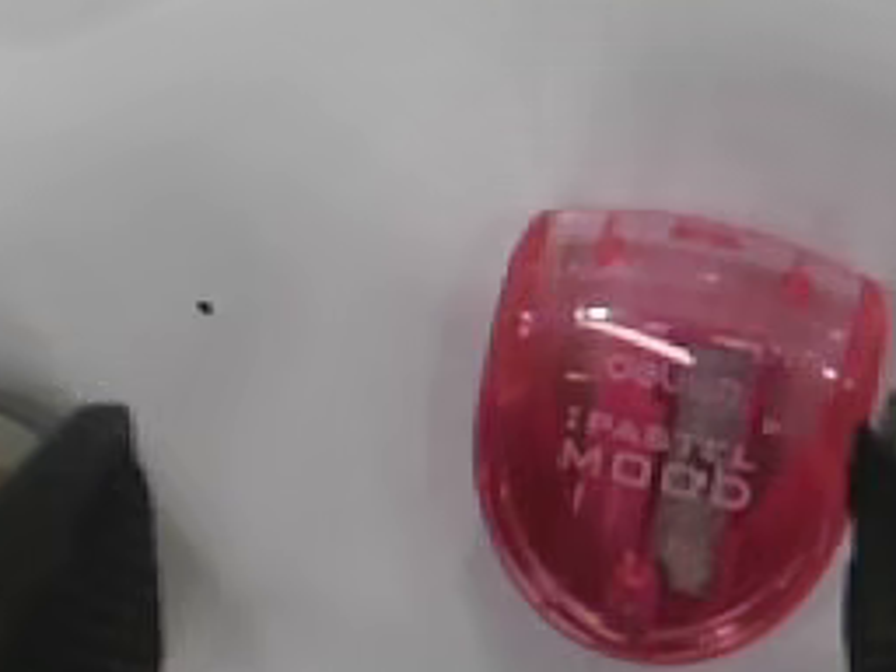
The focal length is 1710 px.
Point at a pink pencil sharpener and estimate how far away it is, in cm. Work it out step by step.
Pixel: (680, 428)
Endpoints: (617, 656), (719, 223)
Apparent span = sqrt((719 - 617)**2 + (656 - 223)**2) = 445 px
Physical span ~ 4.1 cm
Distance = focal length * physical span / apparent span = 1710 * 4.1 / 445 = 15.8 cm
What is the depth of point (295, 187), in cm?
18.6
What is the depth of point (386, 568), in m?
0.18
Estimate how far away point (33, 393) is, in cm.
19.1
